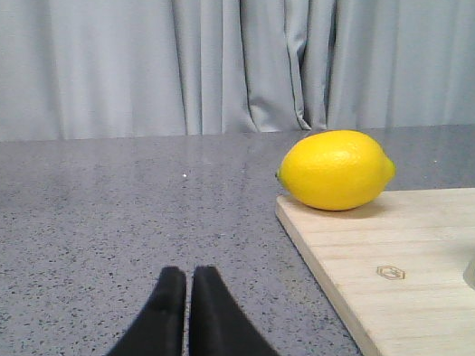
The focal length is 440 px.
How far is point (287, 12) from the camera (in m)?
0.659
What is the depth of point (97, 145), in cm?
67.0
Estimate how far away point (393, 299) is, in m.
0.259
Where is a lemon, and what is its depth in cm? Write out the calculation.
Location: (336, 171)
Endpoints: (303, 203), (370, 136)
Size in pixels = √((370 − 303)² + (203 − 136)²) = 95 px
Physical size ≈ 7.5 cm
Distance = focal length × physical size / size in pixels = 440 × 7.5 / 95 = 34.7 cm
